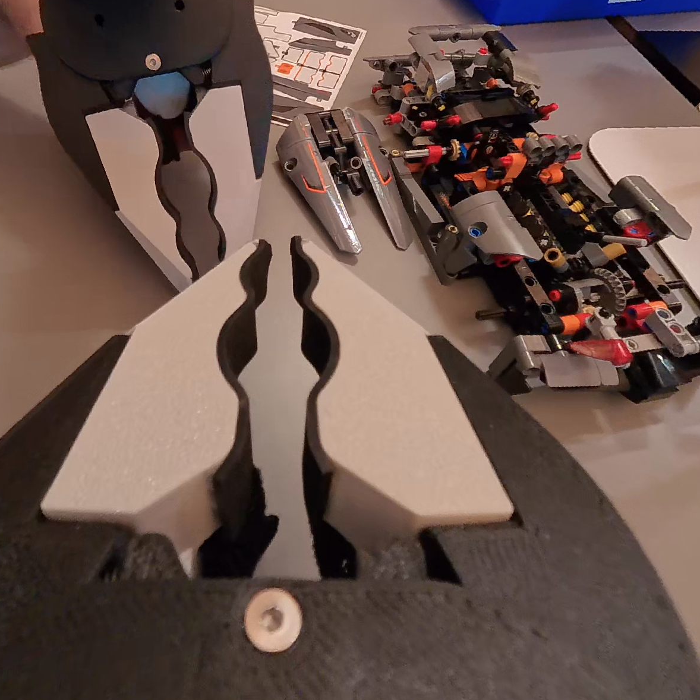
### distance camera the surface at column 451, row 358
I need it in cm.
9.5

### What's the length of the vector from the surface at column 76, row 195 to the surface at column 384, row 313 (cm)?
24.5

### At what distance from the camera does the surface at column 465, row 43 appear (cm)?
36.0

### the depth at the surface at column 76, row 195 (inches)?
10.1

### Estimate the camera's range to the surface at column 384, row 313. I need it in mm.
103

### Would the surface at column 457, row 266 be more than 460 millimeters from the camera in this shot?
No.

